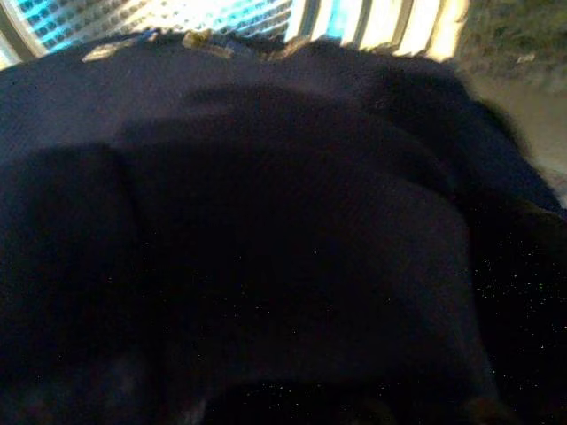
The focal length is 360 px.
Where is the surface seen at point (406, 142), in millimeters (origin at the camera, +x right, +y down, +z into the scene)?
(26, -14, 76)

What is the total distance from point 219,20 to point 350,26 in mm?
154

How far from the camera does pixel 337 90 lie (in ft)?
0.288

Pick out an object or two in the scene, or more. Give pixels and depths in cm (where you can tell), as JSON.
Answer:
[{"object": "lit perforated drum wall", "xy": [221, 18], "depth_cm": 42.3}, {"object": "dark navy garment", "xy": [265, 221]}]

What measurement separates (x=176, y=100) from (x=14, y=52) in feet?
1.473

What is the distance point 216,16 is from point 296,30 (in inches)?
3.76

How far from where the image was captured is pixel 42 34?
407 millimetres

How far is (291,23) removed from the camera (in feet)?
1.402

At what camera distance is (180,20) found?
0.416 metres

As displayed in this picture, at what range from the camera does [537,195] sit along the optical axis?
96 mm

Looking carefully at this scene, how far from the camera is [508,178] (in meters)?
0.093

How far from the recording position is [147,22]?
0.412 m

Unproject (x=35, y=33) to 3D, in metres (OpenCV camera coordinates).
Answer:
(-0.281, -0.198, 0.406)

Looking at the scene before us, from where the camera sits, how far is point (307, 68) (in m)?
0.091
